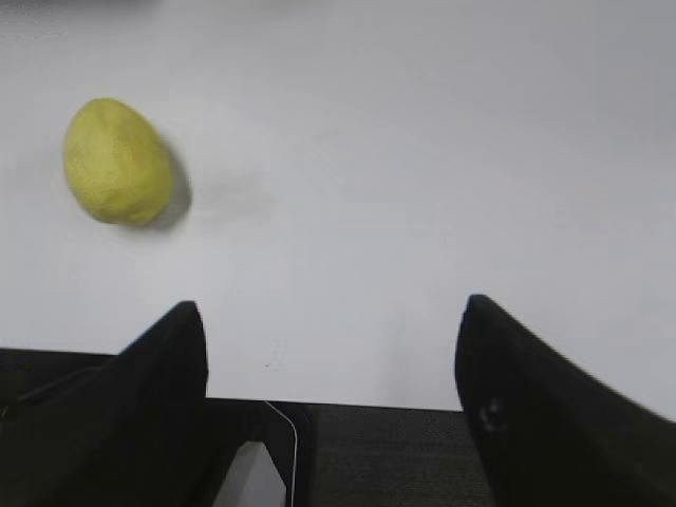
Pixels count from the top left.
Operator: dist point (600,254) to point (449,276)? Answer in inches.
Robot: 4.1 inches
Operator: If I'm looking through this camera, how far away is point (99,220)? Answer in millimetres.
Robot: 336 millimetres
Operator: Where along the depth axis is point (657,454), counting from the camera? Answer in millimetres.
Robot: 63 millimetres
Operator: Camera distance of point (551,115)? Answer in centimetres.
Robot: 37.1 centimetres
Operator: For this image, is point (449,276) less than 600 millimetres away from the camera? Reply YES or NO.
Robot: YES
